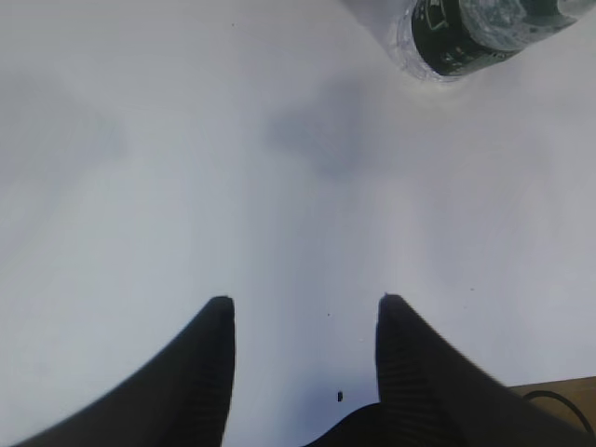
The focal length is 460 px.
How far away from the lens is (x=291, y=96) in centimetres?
28.8

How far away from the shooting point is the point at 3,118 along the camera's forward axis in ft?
0.851

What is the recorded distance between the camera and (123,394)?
76mm

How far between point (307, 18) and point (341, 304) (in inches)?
7.26

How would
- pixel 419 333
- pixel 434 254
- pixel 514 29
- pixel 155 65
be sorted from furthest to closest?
pixel 434 254
pixel 155 65
pixel 514 29
pixel 419 333

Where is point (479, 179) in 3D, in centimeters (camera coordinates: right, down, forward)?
(12.4, -2.0, 31.5)

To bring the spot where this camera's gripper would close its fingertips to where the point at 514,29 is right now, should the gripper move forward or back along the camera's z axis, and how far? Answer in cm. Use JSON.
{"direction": "forward", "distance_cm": 9.0}

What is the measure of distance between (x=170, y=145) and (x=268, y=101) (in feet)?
0.216

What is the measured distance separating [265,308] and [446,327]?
126 millimetres

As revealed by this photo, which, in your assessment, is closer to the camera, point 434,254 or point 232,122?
point 232,122

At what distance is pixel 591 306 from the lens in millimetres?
338

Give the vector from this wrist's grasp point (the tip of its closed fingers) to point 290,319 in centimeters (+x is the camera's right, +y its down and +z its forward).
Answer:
(-0.7, 4.0, 17.5)

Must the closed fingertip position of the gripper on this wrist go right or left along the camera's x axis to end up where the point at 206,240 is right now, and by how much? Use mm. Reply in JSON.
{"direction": "left", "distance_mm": 59}

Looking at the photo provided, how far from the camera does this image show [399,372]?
0.098 meters

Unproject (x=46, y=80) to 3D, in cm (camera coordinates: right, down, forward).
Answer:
(-14.3, -7.3, 26.2)

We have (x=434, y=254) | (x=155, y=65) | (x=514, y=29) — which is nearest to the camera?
(x=514, y=29)

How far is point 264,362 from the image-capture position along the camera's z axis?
11.57 inches

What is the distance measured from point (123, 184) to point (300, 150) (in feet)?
0.358

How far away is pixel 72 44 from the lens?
0.264 m

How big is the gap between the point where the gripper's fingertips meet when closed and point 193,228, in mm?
175

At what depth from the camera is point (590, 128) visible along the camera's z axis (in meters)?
0.329

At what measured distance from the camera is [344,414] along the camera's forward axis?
0.305m

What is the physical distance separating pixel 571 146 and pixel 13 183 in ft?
1.186

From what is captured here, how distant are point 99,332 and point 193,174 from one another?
109 mm

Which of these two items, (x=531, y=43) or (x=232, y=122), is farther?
(x=232, y=122)

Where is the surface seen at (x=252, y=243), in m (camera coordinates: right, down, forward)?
(-0.029, 0.022, 0.288)

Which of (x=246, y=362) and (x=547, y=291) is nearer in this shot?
(x=246, y=362)
